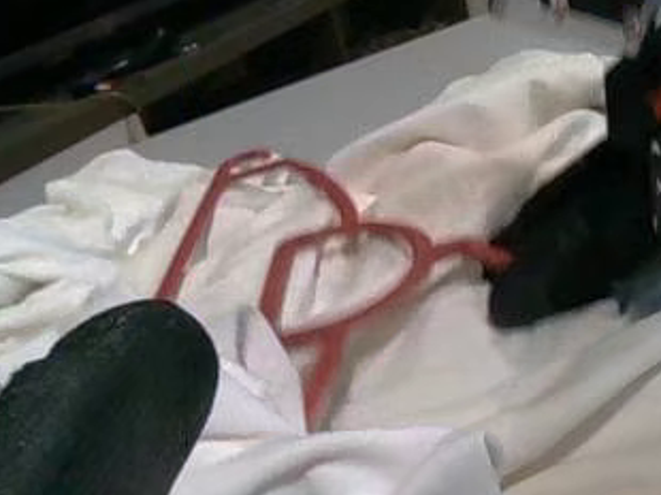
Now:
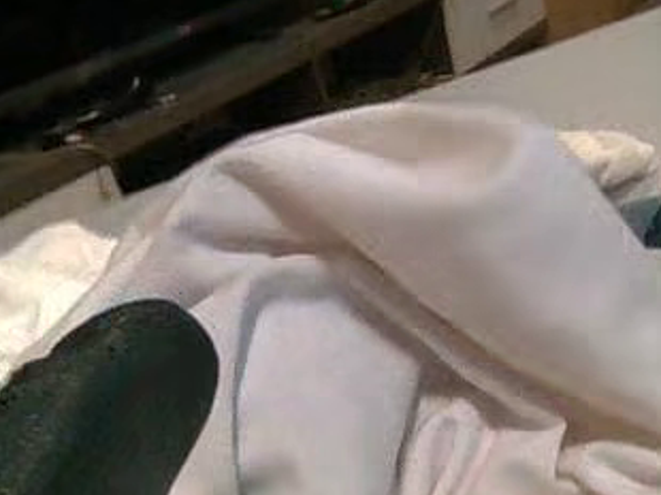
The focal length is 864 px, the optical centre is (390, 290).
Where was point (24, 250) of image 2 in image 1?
[88, 171]
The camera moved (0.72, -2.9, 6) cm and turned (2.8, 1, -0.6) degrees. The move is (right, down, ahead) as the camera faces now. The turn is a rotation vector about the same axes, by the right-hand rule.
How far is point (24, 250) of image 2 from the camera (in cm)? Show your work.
In image 1: (88, 171)
Lens distortion: small
Without the rotation = (88, 171) rotated by (-2.8, -1, 0.6) degrees = (74, 210)
Shift in x = 74 - 24 = 50 px
Pixels from centre = 74 - 390 = -316 px
Depth = (focal length · move right - pixels from centre · move ahead) / shift = (864 · 0.72 - (-316) · 6) / 50 = (622.08 - (-1896)) / 50 = 2518.08 / 50 = 50.4 cm
